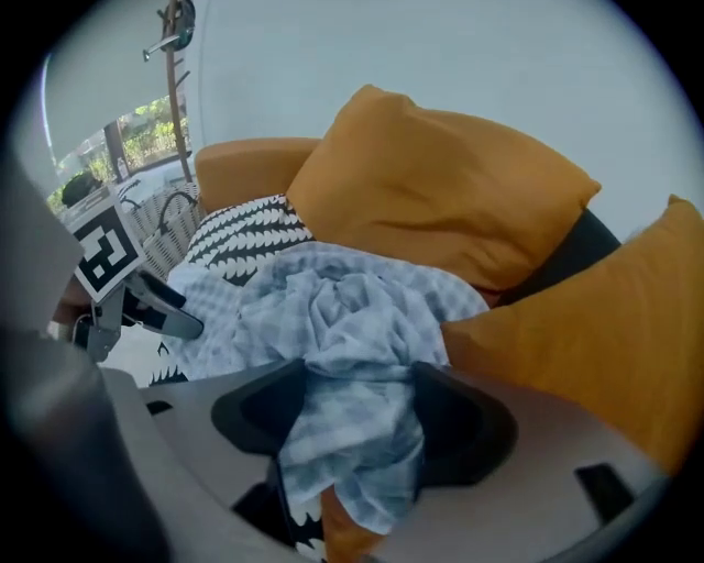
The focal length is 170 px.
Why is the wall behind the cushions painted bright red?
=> It isn't red; it's a pale bluish white.
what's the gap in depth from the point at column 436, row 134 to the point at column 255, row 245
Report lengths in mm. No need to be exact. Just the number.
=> 128
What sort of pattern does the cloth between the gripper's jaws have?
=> Blue and white checks
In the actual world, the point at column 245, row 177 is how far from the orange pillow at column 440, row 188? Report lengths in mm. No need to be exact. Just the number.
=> 448
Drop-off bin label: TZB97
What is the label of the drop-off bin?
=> The drop-off bin's label is TZB97.
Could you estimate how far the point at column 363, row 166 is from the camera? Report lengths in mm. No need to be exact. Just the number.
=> 230
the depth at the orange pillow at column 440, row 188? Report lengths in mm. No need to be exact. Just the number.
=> 168
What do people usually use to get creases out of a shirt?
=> An iron
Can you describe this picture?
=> A gripper holds a bunched-up checked cloth in front of orange cushions, with a second gripper, a woven basket and a window off to the left.
